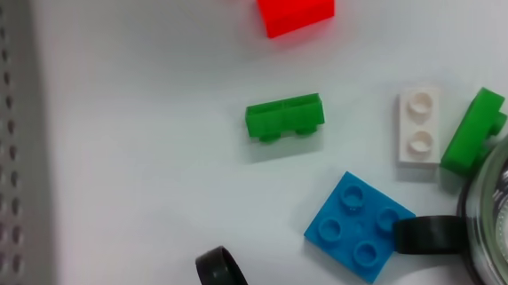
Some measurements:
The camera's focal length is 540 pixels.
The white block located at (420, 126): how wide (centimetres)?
That'd be about 1.5 centimetres.
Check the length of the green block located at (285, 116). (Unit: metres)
About 0.031 metres, I think.
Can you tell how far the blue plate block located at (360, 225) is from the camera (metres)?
Somewhere near 0.207 metres.
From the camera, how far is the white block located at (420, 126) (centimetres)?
Around 21.8 centimetres.
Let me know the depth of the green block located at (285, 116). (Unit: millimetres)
Maybe 219 millimetres.
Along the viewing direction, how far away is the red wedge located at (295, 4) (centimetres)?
It's 23.3 centimetres away.
